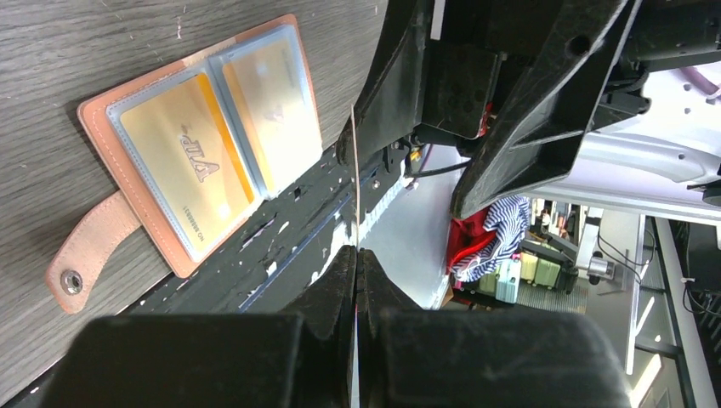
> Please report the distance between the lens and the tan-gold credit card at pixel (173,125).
Approximately 0.182 m.
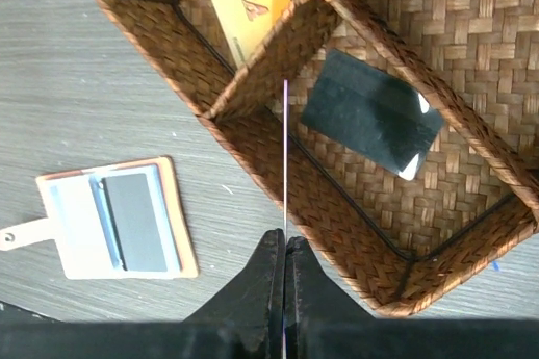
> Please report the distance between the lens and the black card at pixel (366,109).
Approximately 0.289 m.
